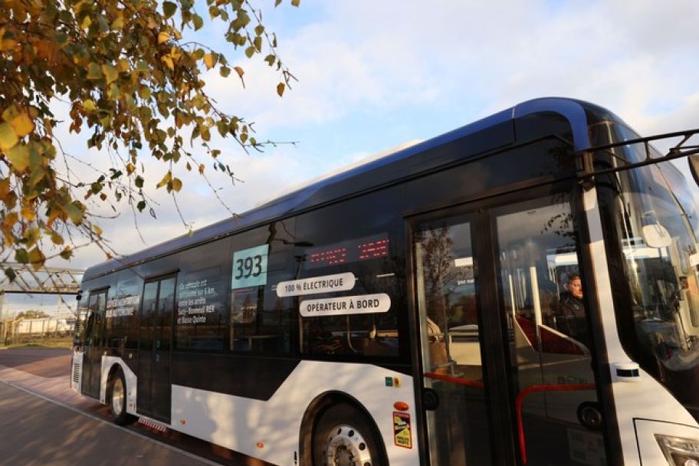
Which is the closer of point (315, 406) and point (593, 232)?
point (593, 232)

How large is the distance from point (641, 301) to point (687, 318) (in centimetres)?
55

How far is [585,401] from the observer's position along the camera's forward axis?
9.87ft

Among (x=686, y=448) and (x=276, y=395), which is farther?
(x=276, y=395)

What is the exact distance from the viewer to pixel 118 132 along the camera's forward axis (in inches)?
147

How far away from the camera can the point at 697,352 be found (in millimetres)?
3069

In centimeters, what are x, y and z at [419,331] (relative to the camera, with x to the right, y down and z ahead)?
(60, 85, 391)

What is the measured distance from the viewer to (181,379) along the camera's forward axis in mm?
6951

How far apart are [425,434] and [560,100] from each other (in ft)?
9.27

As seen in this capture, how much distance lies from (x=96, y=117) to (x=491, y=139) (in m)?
3.07

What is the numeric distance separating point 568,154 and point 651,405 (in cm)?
170

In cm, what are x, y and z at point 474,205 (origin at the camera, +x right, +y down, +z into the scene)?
(101, -22, 371)

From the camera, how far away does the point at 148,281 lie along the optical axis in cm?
825

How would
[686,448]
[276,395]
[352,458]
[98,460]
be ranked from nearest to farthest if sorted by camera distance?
[686,448] < [352,458] < [276,395] < [98,460]

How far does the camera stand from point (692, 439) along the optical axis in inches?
104

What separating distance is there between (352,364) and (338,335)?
0.34 metres

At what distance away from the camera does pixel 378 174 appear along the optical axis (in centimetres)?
459

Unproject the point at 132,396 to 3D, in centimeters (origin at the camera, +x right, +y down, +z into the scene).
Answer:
(-393, 298, 822)

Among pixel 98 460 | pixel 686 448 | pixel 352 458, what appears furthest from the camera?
pixel 98 460

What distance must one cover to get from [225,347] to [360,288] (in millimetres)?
2599

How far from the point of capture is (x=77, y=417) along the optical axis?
9446 millimetres

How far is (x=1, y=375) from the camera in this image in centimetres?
1856

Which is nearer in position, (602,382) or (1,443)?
(602,382)
